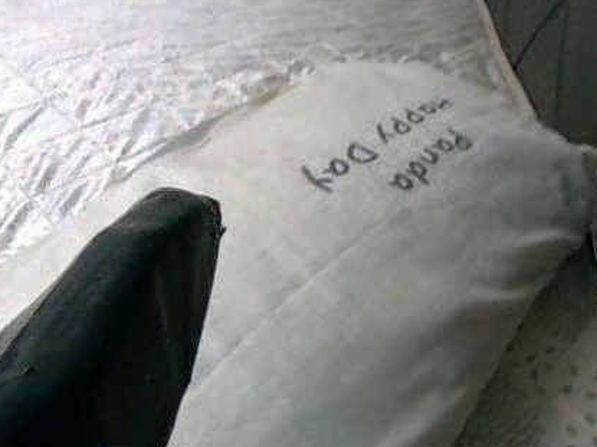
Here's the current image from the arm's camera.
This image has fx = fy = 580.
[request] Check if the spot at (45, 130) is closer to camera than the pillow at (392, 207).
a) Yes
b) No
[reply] b
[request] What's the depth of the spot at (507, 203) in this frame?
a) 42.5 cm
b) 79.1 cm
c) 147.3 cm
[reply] a
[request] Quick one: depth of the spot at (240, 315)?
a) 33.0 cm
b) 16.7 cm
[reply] a
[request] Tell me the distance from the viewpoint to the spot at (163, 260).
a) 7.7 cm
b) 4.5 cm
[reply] a
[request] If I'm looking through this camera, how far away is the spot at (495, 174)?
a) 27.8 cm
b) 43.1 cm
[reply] b
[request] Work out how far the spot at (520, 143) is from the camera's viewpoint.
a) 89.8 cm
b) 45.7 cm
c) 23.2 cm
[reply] b
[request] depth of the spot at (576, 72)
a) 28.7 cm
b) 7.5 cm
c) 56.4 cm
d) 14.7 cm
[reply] c
